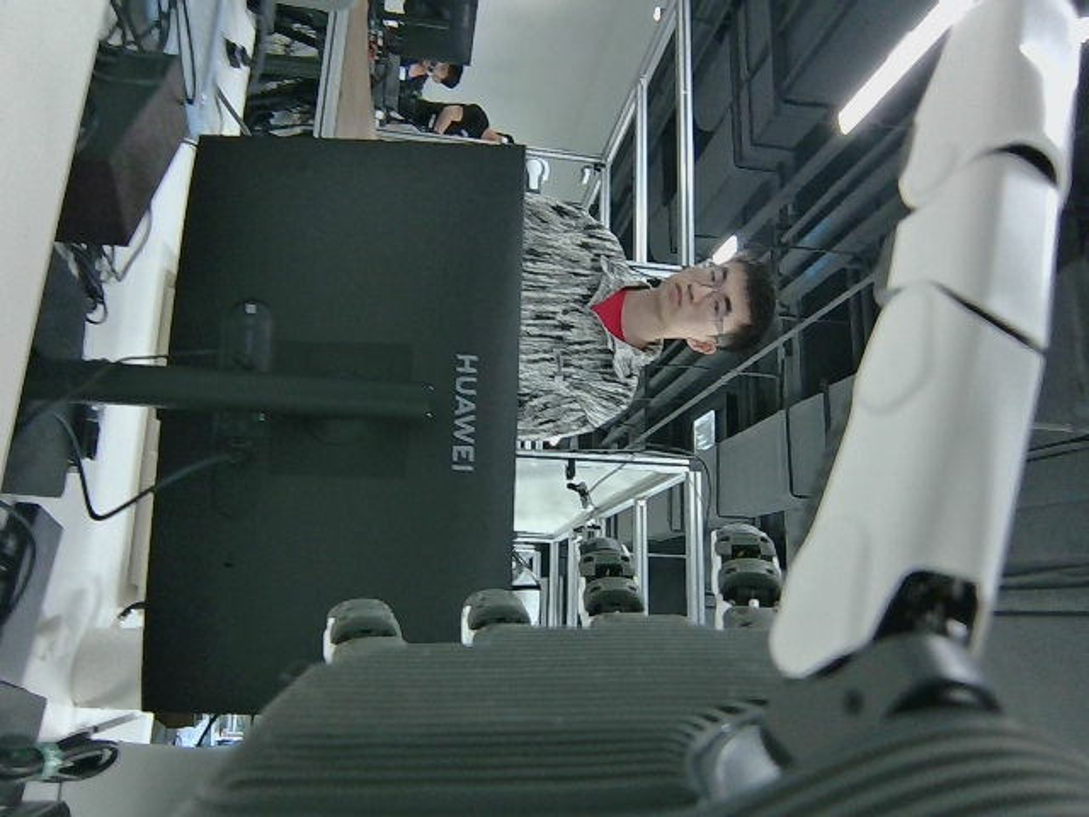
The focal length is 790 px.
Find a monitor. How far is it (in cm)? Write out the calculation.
Location: (376, 251)
Opposite edges: (161, 422), (513, 434)
Span in pixels = sqrt((513 - 161)^2 + (434 - 422)^2) = 352 px
Real span: about 30.9 cm
Depth = focal length * real span / span in pixels = 790 * 30.9 / 352 = 69.3 cm
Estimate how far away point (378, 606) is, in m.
0.20
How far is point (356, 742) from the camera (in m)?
0.10
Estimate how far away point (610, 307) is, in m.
1.69
